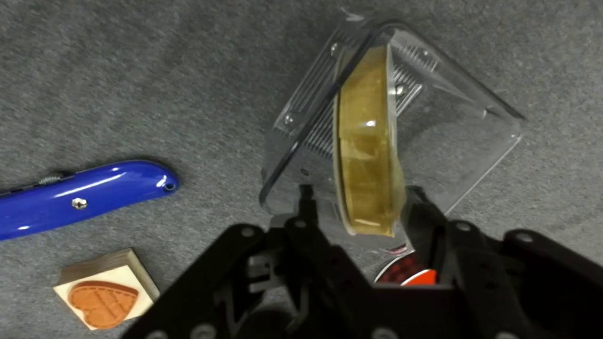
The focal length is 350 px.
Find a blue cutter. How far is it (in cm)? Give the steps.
Position in the image: (94, 197)
Opposite edges: (78, 172), (91, 217)
Apparent size = sqrt((91 - 78)^2 + (217 - 172)^2) = 47 px
Physical size: about 3.1 cm
Distance = focal length * physical size / apparent size = 350 * 3.1 / 47 = 23.1 cm
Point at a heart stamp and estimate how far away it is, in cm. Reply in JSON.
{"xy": [103, 301], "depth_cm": 25.0}
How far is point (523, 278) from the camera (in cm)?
11.5
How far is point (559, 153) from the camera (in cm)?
31.3
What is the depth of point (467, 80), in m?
0.244
